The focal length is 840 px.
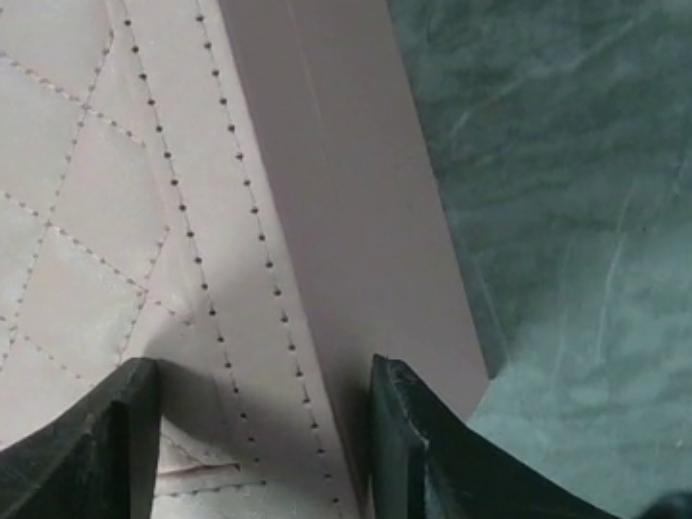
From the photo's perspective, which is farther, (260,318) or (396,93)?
(396,93)

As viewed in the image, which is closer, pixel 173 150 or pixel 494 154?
pixel 173 150

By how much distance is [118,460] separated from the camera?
0.121m

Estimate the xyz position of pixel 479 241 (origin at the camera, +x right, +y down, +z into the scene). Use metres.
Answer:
(0.036, -0.005, 0.230)

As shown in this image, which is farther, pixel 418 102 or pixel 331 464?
pixel 418 102

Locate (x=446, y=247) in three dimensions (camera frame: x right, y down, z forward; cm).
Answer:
(2.7, -0.3, 22.8)

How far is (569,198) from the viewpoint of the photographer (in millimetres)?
221

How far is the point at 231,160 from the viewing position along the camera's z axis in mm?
135

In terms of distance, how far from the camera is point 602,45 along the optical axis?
8.35 inches

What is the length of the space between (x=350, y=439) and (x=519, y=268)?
10.3 cm

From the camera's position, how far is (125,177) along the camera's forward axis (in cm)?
14.2

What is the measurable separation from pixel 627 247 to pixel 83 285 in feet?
0.453

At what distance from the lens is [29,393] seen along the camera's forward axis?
0.521 feet

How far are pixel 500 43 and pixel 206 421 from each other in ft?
0.427

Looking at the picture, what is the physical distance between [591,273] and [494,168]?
37mm

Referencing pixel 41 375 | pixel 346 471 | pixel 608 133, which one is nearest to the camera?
pixel 346 471

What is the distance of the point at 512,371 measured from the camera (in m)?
0.233

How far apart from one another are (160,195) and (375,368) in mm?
47

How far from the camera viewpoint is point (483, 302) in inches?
9.17

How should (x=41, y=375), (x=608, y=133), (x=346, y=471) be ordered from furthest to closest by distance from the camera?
(x=608, y=133) > (x=41, y=375) > (x=346, y=471)

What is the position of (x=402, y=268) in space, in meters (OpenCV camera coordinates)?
(0.012, 0.002, 0.187)

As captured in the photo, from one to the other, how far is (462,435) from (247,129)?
0.194 ft

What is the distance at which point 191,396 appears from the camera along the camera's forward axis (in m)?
0.145
